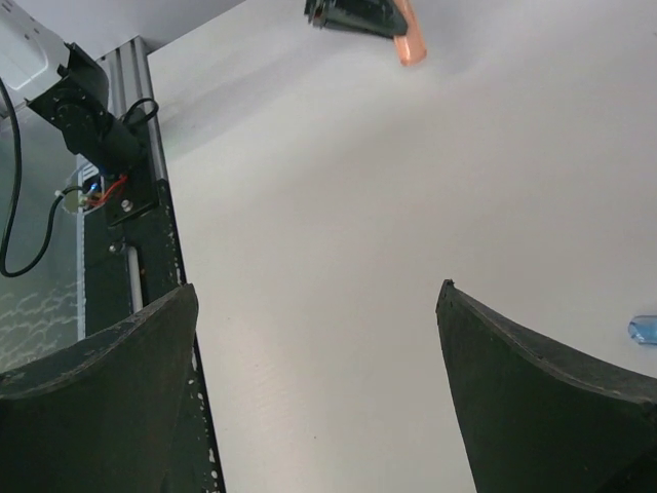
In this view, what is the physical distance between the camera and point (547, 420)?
0.260ft

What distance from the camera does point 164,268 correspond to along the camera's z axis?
477 mm

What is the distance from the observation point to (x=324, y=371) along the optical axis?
14.42 inches

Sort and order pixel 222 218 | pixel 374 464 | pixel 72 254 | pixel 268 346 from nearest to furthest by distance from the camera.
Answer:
pixel 374 464 → pixel 268 346 → pixel 222 218 → pixel 72 254

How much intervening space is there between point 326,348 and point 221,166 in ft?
0.887

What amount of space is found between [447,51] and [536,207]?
0.231m

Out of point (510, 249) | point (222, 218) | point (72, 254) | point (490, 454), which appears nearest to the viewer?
point (490, 454)

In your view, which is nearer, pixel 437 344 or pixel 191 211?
pixel 437 344

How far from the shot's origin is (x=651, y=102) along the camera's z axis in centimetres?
39.3

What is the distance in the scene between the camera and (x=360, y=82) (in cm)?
52.4

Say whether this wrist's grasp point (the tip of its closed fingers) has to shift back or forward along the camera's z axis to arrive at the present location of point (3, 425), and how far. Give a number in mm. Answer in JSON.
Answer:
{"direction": "back", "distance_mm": 92}

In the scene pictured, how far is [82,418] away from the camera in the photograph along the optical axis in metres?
0.077

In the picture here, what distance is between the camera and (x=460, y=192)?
0.409 m

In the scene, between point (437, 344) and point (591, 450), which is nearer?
point (591, 450)

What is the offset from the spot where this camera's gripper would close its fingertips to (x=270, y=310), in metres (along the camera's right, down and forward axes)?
(-0.050, 0.043, 0.261)

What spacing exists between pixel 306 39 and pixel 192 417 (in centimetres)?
49.1

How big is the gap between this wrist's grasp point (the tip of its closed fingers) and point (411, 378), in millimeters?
220

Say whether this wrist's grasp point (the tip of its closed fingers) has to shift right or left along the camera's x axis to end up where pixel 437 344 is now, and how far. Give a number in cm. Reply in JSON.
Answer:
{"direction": "right", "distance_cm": 8.9}

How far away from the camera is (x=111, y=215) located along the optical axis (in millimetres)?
534

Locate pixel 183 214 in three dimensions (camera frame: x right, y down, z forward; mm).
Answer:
(-169, -38, 510)

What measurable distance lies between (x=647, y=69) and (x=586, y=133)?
9.0 centimetres

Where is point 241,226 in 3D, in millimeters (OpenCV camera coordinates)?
(-93, -21, 472)

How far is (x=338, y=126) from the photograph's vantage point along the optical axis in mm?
499

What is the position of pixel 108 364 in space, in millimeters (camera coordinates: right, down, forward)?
(-44, 23, 86)

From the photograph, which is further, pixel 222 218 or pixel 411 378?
pixel 222 218

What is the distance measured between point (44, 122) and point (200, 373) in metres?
0.571

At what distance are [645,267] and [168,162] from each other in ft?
1.692
